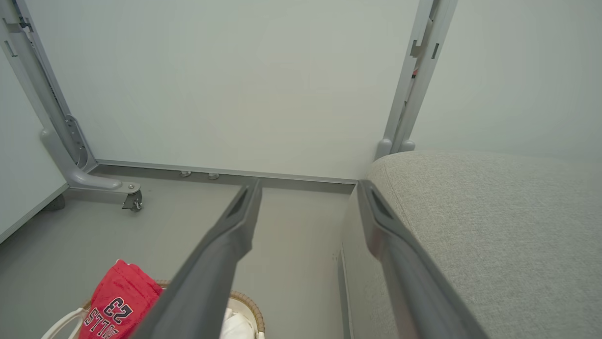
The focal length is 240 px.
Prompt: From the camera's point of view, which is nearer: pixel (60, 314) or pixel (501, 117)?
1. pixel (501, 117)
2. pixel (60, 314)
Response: 2. pixel (60, 314)

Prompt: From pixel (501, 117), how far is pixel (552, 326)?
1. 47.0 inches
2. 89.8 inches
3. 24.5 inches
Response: 3. 24.5 inches

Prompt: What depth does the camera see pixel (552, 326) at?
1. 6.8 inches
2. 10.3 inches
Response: 1. 6.8 inches

